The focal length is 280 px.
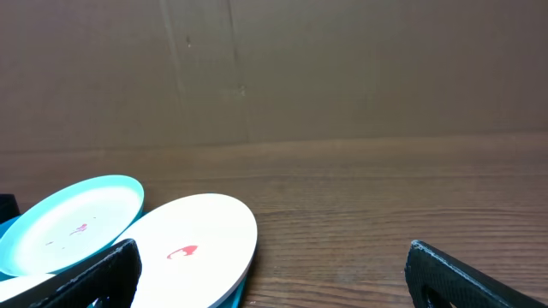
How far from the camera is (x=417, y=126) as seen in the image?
22.32 inches

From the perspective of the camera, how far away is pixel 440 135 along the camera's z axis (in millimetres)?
568

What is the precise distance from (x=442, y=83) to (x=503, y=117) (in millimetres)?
140

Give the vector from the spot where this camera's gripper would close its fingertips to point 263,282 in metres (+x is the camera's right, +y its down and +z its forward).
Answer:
(-0.009, 0.106, 0.205)

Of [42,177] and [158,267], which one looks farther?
[42,177]

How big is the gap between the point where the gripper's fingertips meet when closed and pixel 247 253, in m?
0.214

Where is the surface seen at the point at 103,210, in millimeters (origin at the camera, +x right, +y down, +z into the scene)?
(-259, 88, 424)

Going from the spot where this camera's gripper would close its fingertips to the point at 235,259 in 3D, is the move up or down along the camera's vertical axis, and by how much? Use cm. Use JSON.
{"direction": "down", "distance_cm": 8.3}

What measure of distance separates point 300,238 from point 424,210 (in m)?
0.174

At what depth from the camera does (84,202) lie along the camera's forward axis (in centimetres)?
44.7

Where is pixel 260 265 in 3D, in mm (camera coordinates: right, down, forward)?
(-12, 131, 322)

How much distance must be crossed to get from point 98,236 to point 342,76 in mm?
495

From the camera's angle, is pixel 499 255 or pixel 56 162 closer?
pixel 499 255

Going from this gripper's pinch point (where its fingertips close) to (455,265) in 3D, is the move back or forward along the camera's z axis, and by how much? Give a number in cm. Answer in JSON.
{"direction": "back", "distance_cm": 2.3}

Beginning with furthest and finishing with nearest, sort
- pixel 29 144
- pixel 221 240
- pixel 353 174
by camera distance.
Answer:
pixel 29 144 → pixel 353 174 → pixel 221 240

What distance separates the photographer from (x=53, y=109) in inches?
27.62

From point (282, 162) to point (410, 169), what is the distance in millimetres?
228

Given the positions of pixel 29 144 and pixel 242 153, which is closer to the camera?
pixel 242 153

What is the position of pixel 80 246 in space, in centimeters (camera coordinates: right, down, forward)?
(-25.4, 12.5, 36.5)

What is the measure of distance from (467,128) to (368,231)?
14.56 inches

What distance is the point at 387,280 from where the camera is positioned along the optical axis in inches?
11.20

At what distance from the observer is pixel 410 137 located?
1.894 feet

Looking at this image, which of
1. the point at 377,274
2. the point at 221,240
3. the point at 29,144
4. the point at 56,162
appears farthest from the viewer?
the point at 29,144

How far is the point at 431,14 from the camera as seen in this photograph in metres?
0.484

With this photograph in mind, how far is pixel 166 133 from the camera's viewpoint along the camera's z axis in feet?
2.220

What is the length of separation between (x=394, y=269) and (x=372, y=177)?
0.188m

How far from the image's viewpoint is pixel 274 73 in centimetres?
57.5
